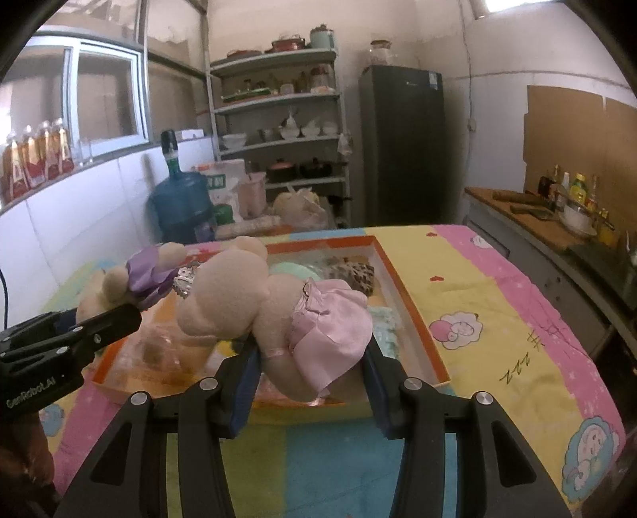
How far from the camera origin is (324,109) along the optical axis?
5.640 feet

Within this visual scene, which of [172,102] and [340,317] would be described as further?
[172,102]

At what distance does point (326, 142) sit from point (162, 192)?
1.478 metres

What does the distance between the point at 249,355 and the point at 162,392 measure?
0.498 feet

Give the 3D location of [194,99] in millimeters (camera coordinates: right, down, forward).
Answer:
(-1043, -1518, 1566)

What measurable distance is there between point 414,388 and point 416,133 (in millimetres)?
1835

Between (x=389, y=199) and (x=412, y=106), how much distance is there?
73.5 cm

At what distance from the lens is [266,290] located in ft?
0.347

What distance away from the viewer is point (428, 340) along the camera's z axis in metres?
0.170

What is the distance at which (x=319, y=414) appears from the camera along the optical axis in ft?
0.454

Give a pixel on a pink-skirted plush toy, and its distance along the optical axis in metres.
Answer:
[279,311], 0.102 metres

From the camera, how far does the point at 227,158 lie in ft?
5.621

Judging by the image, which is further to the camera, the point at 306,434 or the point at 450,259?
the point at 450,259

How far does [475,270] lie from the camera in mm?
284

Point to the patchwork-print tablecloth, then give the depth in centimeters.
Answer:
[498,299], 22.9 centimeters

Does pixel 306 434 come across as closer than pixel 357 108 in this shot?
Yes

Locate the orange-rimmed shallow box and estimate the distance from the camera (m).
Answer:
[414, 319], 0.197 m

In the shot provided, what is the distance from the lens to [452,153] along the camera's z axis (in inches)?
62.45

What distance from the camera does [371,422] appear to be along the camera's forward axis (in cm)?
14.6

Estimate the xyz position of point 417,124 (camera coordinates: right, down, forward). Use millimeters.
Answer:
(732, -1042, 1386)
